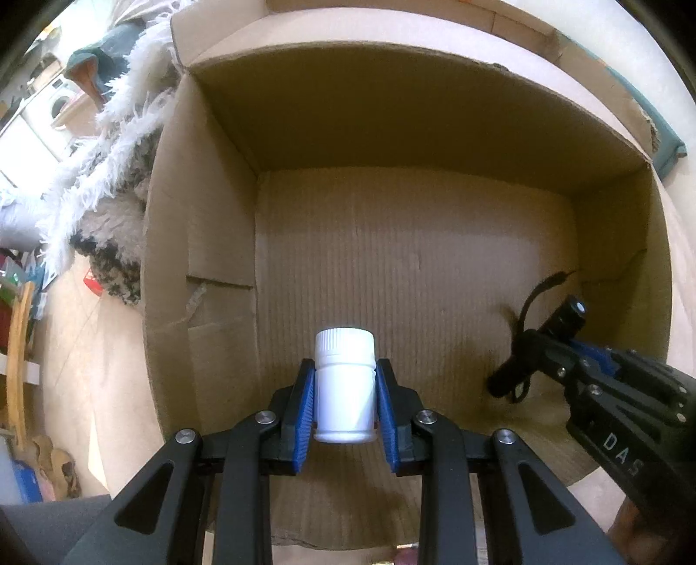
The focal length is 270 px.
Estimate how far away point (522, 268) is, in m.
0.167
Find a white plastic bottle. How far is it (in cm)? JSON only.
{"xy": [345, 386], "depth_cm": 9.6}
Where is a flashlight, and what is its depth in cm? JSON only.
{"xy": [563, 319], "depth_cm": 10.4}
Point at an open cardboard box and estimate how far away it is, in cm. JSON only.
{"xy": [413, 260], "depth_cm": 16.5}
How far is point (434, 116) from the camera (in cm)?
10.3
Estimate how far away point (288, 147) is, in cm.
13.3
